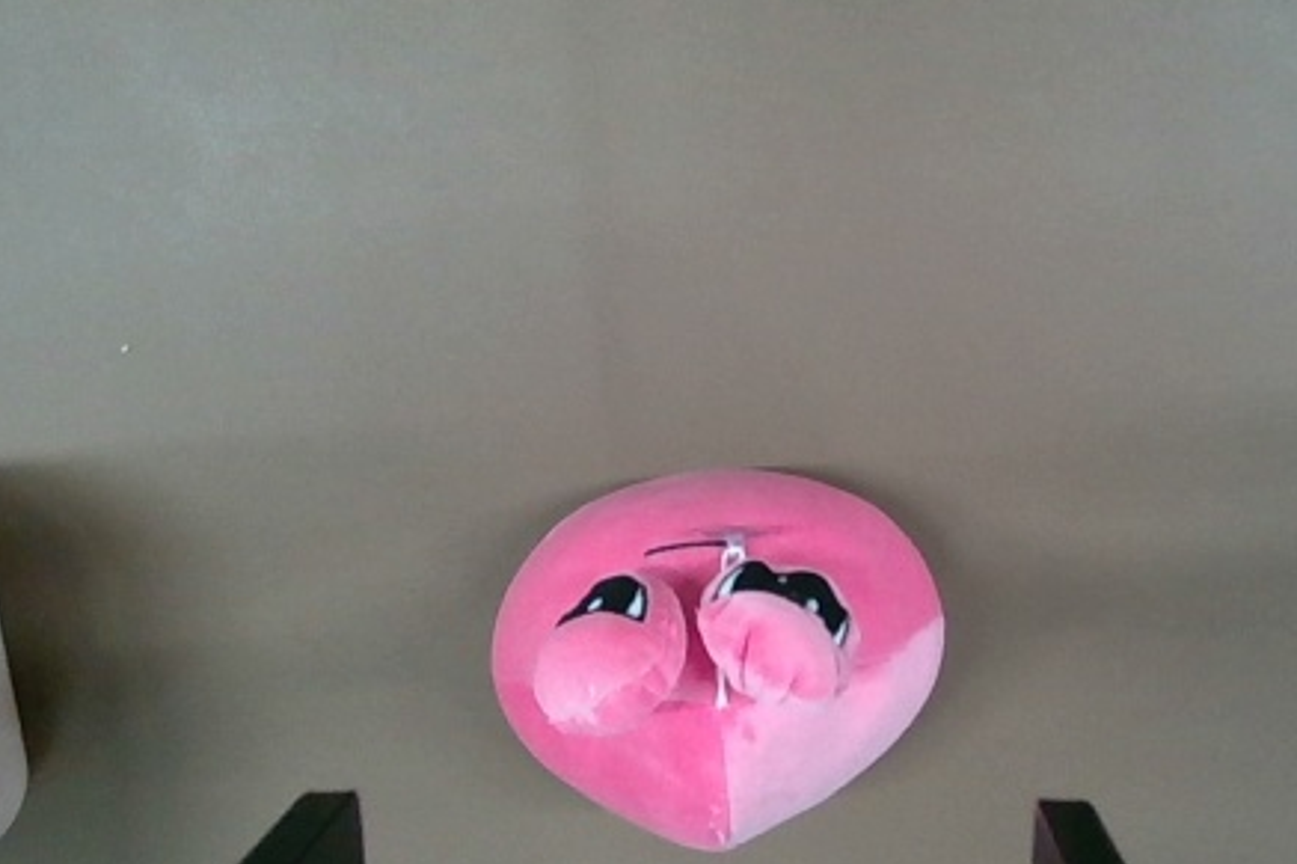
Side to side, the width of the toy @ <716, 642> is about 16.0 cm.
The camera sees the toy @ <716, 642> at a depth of 38.4 cm.
